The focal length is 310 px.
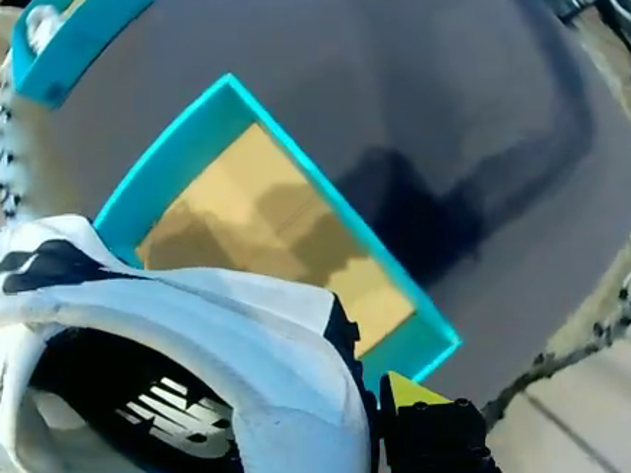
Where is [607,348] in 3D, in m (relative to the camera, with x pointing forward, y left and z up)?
(1.018, -1.594, -0.607)

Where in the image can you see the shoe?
(178,338)

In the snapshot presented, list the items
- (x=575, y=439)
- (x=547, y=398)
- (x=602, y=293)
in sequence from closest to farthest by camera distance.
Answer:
(x=575, y=439)
(x=547, y=398)
(x=602, y=293)

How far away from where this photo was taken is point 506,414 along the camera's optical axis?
1048 mm

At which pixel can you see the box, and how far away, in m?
(379,281), 0.411 m

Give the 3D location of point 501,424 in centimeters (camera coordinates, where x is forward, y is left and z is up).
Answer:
(103.3, -84.7, -88.9)

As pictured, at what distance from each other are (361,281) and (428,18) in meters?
0.452

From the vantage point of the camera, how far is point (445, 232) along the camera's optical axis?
0.408 m

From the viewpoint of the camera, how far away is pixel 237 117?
364 millimetres

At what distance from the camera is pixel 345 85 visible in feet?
1.335

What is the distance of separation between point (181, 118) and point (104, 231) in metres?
0.169

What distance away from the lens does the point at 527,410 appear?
3.070 ft

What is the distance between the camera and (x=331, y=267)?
1.359 ft

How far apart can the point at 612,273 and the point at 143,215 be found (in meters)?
2.056

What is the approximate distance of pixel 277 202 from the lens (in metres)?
0.414

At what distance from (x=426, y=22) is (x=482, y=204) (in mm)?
322

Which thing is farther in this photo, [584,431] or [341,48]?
[584,431]

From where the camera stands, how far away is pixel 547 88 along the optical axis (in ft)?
1.259

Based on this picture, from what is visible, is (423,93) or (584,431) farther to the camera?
(584,431)
